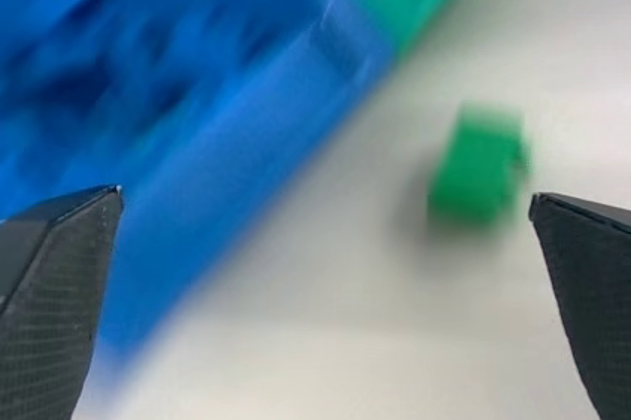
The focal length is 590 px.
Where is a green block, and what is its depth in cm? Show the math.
Pixel: (481, 166)
Opposite edges: (442, 155), (519, 188)
Size in the image = √((519 − 442)² + (188 − 155)²) = 84 px
Real size ≈ 2.4 cm
Depth = focal length × real size ÷ size in the image = 590 × 2.4 ÷ 84 = 16.9 cm
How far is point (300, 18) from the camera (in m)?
0.17
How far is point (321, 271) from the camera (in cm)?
16.5
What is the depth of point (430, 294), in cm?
15.4
